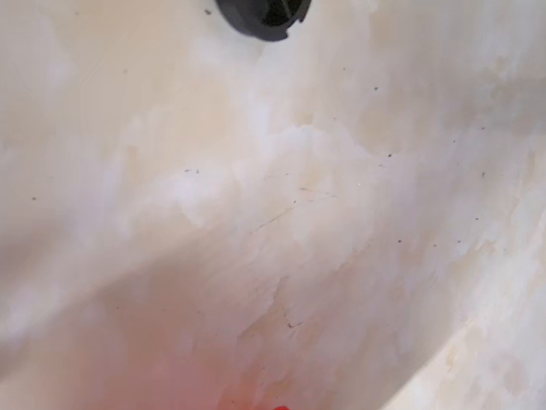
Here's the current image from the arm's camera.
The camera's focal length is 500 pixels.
[request] Give the depth of point (159,408) relative to the camera. [centimetres] Just the number.
[reply] 14.4
[request] Give the depth of point (524,70) relative to the camera. [centimetres] Just the number.
[reply] 30.0
[request] Give the depth of point (460,395) relative to the camera. [centimetres] Just the number.
[reply] 31.2
[request] Give the depth of point (116,227) relative to the camera. [centimetres] Just the number.
[reply] 12.7
[request] Give the depth of point (130,216) relative to the camera. [centimetres] Just the number.
[reply] 13.0
[request] Give the depth of point (257,187) relative to the camera. [centimetres] Just the number.
[reply] 16.4
[request] Depth estimate for point (481,64), please. [centimetres] Just the number.
[reply] 26.4
